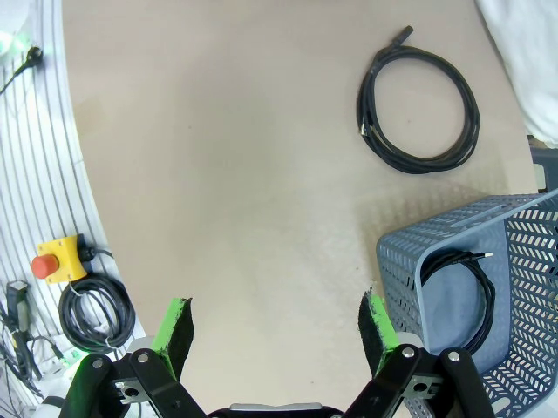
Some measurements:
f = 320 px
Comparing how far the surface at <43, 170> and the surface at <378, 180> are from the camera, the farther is the surface at <43, 170>.
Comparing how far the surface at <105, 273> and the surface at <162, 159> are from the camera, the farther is the surface at <105, 273>.
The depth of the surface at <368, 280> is 14.4 inches.
